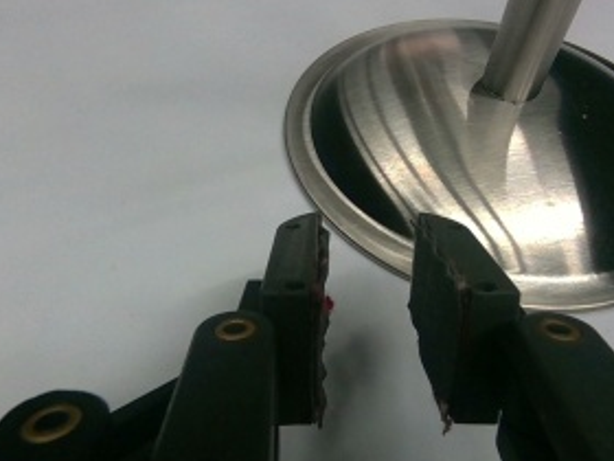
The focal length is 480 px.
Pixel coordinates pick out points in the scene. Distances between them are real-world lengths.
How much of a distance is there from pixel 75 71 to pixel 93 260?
93 millimetres

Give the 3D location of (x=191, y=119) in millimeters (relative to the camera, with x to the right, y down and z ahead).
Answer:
(-40, -39, 168)

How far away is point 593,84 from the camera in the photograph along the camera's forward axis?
0.576ft

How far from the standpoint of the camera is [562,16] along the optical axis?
128mm

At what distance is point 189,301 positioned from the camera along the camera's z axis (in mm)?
123

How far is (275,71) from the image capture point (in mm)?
186

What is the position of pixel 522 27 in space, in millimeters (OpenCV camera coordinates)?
(61, -57, 132)

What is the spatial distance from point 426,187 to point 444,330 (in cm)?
7.1

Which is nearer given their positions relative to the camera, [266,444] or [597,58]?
[266,444]

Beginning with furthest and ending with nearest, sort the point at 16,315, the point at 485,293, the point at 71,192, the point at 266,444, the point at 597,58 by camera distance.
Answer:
the point at 597,58, the point at 71,192, the point at 16,315, the point at 485,293, the point at 266,444

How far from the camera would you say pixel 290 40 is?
20.0cm

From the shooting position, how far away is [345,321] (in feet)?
0.393

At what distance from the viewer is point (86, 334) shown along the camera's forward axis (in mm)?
117

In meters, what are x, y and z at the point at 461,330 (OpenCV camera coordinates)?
(0.024, 0.015, 0.072)

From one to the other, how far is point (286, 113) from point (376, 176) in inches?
1.70

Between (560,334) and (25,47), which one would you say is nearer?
(560,334)

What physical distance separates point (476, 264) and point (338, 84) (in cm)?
11.3

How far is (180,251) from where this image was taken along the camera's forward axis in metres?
0.133

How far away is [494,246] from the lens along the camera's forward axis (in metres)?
0.131

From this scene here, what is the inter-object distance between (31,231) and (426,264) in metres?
0.112

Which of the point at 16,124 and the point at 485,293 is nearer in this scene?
the point at 485,293

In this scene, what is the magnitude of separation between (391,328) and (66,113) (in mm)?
134

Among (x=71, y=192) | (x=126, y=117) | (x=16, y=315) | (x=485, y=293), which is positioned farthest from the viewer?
(x=126, y=117)
